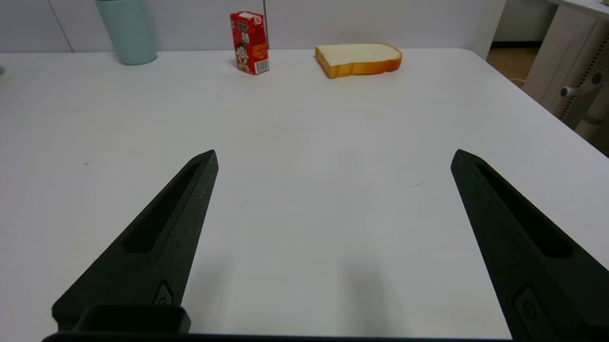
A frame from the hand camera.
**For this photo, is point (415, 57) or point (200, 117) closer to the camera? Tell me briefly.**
Looks like point (200, 117).

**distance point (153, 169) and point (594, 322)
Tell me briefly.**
I'd say 0.344 meters.

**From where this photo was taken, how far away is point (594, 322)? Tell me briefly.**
That's 0.064 meters.

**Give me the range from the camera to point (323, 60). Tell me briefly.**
Approximately 0.518 meters.

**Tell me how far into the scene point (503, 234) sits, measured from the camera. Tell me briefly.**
Depth: 0.094 meters.

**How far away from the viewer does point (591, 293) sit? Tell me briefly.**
About 0.070 meters from the camera.

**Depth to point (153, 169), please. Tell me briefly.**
0.325 meters.

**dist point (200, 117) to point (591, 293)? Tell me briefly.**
The distance is about 0.412 meters.

